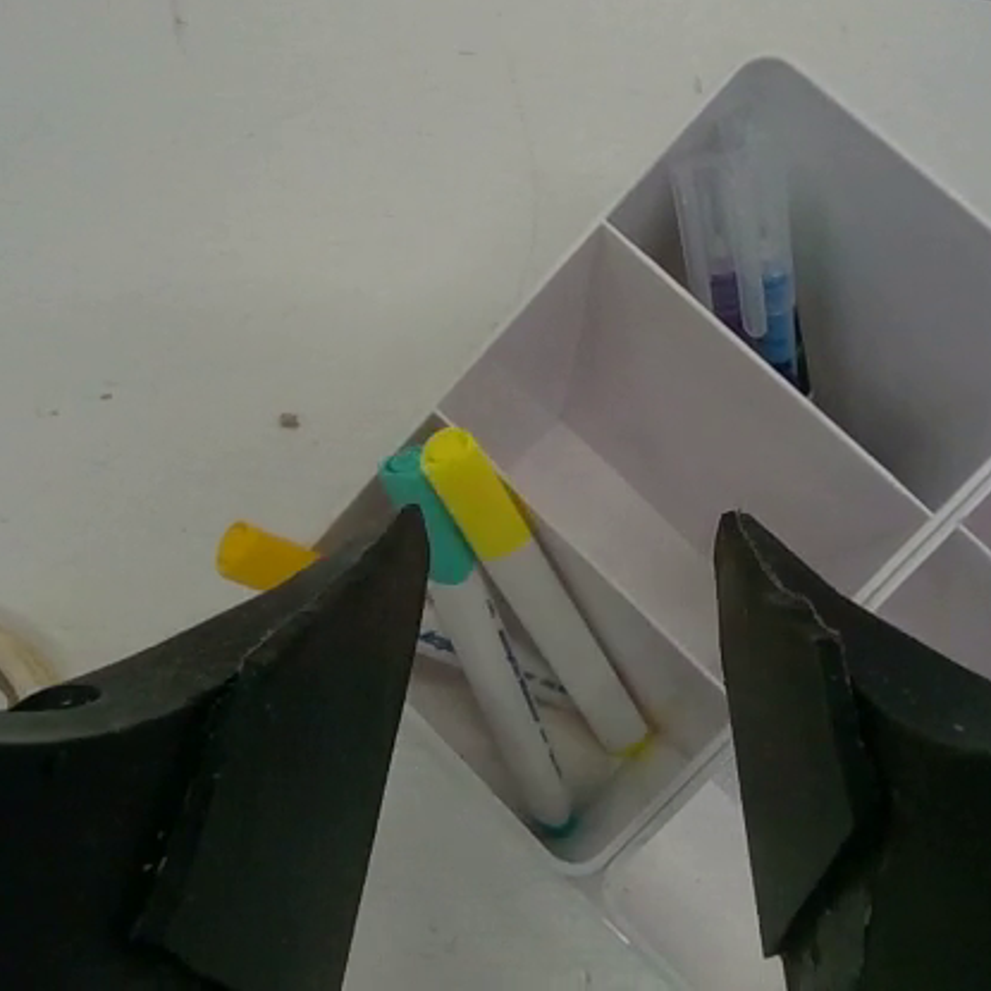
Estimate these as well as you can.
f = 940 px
- What's the lateral misalignment of the tray at pixel (930, 199) relative to the jaws, in cm? Format: JSON Count right as positive.
- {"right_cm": 7.3}
- Looking down the gripper's axis, how far ahead of the tips is the tray at pixel (930, 199), in cm? Format: JSON
- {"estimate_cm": 7.9}
